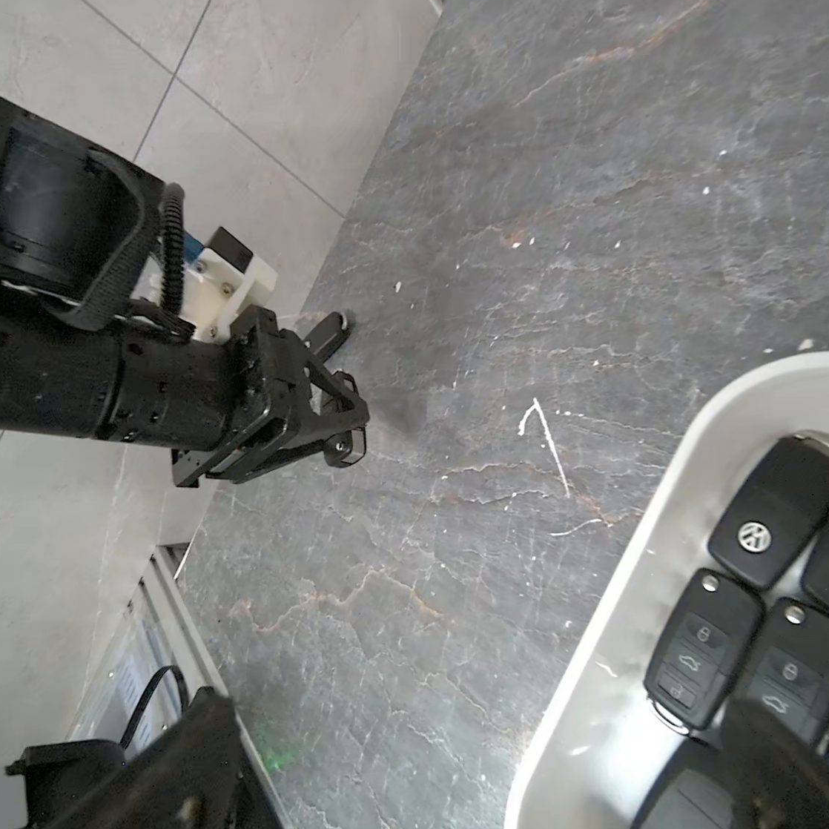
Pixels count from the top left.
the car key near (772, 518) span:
6.7 cm
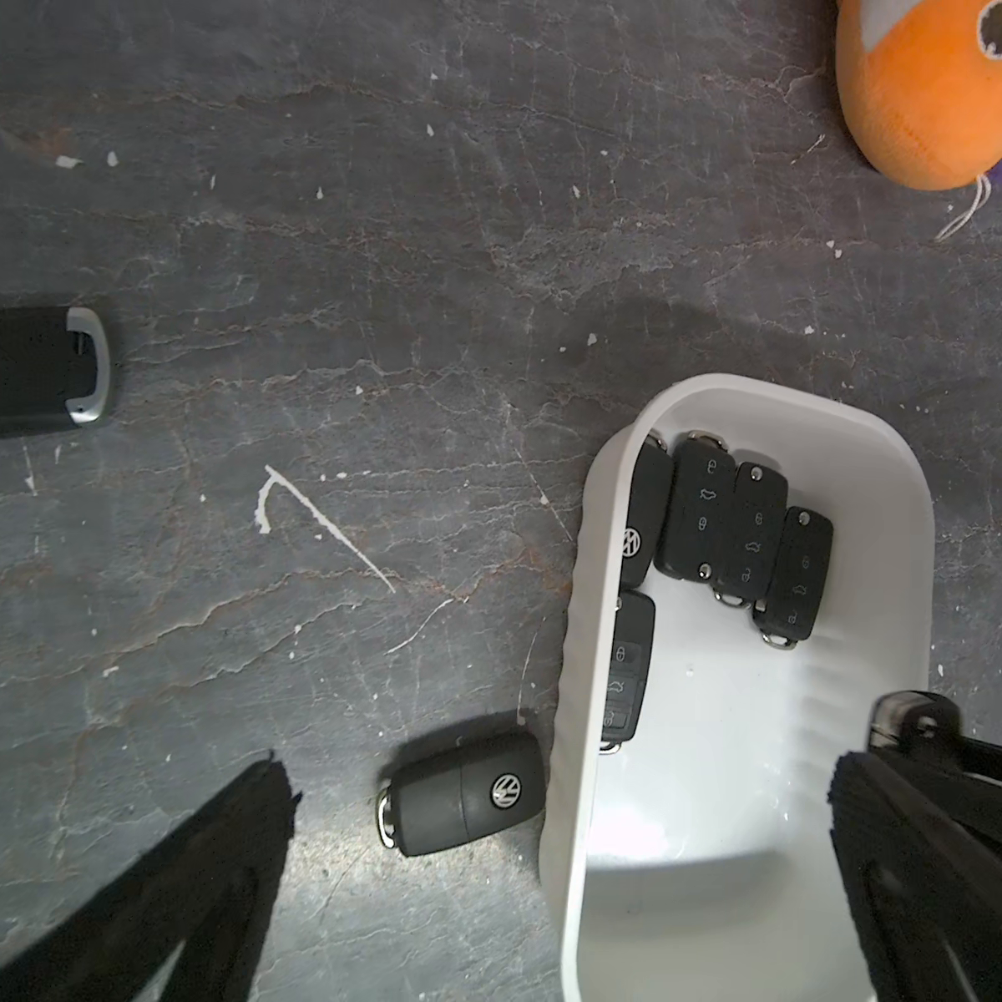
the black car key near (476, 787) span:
7.0 cm
